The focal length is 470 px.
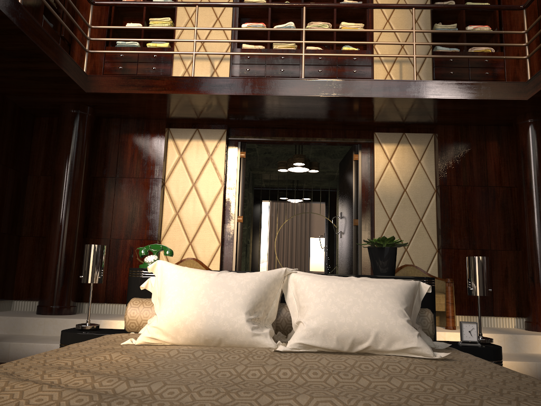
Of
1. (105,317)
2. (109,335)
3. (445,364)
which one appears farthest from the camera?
(105,317)

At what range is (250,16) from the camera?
5.35m

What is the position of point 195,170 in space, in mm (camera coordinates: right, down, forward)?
(-752, -327, 4714)

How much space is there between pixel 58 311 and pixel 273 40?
9.94 feet

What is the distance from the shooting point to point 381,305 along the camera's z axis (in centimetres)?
156

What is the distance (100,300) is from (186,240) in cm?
97

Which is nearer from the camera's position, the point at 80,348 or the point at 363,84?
the point at 80,348

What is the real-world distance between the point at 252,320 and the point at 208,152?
3.34m

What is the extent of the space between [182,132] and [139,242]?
1188 mm

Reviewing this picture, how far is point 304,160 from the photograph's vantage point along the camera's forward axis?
210 inches

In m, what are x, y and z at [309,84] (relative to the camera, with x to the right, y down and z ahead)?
(0.34, -1.03, 4.05)

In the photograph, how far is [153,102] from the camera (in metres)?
4.28

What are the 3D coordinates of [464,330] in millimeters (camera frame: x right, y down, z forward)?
(842, 553, 2038)

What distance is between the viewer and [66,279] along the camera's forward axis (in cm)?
414

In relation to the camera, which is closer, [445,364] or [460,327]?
[445,364]

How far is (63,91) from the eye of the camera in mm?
4102

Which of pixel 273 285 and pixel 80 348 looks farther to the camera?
pixel 273 285

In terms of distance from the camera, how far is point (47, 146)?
15.5 feet

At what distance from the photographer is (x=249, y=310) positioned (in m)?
1.58

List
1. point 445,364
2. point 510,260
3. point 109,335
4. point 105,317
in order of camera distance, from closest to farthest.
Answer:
point 445,364, point 109,335, point 105,317, point 510,260

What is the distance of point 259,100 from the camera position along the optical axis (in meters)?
4.15

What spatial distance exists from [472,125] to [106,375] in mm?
4432

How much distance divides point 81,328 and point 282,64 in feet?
11.9
